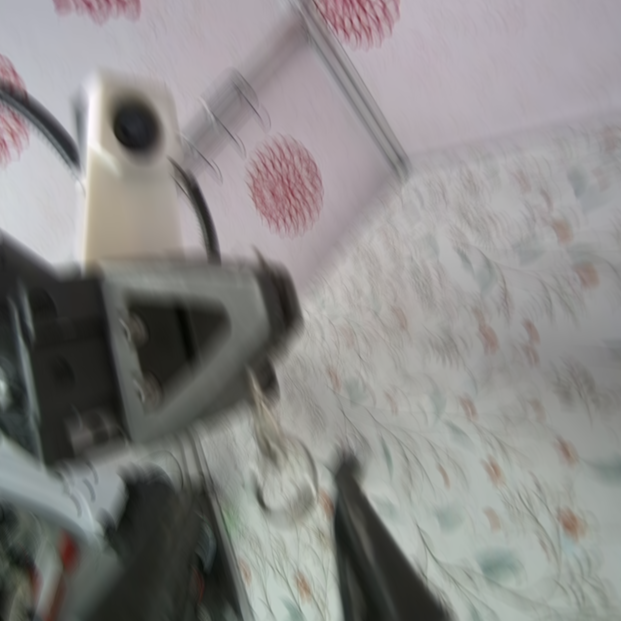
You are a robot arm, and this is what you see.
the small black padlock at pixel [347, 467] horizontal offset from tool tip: 97 millimeters to the right.
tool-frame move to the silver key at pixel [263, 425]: 1 millimeter to the right, 13 millimeters up, 13 millimeters forward.
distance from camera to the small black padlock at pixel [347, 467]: 394 millimeters.
